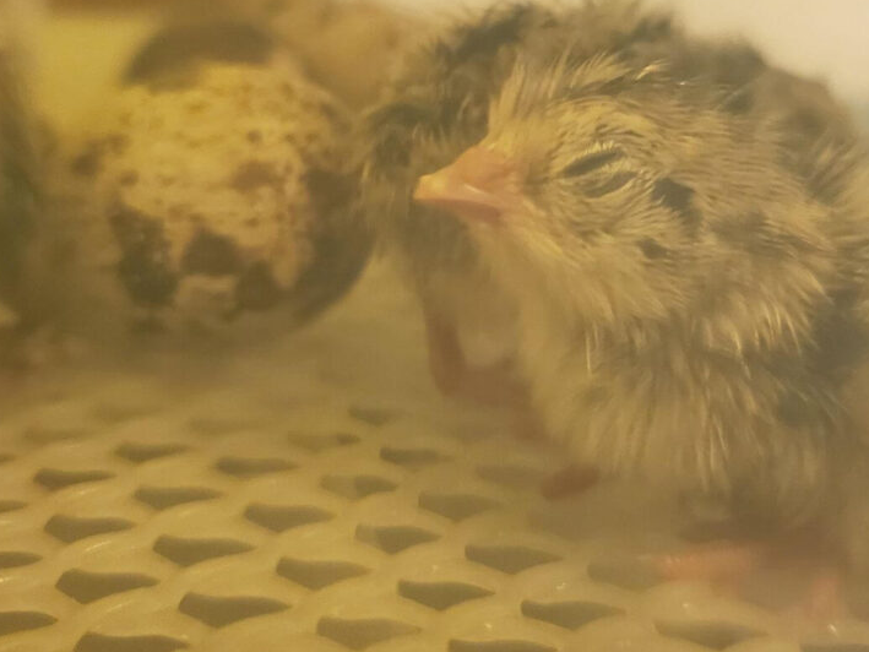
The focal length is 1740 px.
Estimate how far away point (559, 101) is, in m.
0.13
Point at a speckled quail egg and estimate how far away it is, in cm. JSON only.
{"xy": [208, 199], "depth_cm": 14.2}
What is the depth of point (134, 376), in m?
0.15
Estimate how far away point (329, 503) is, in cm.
13.6
